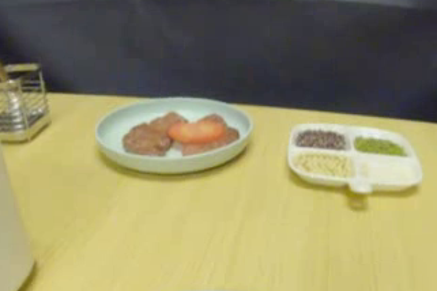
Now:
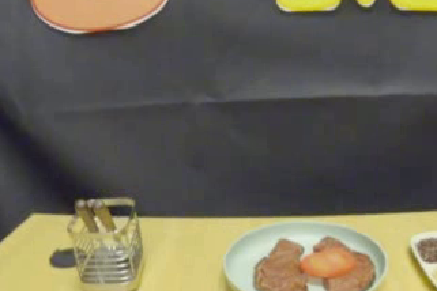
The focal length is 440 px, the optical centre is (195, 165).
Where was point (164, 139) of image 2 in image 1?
[106, 33]
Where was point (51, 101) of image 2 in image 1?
[15, 0]
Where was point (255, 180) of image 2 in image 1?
[184, 73]
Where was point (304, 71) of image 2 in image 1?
out of view
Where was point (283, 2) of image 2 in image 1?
out of view
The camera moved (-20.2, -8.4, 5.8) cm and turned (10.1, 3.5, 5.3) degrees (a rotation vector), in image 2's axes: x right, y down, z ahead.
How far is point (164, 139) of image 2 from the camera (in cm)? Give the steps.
Same point in image 1: (106, 33)
Lens distortion: too large to triangulate
Depth by eye ≈ 83.1 cm
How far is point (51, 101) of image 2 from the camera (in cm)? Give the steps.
Same point in image 1: (15, 0)
Lens distortion: too large to triangulate
Depth by eye ≈ 83.2 cm
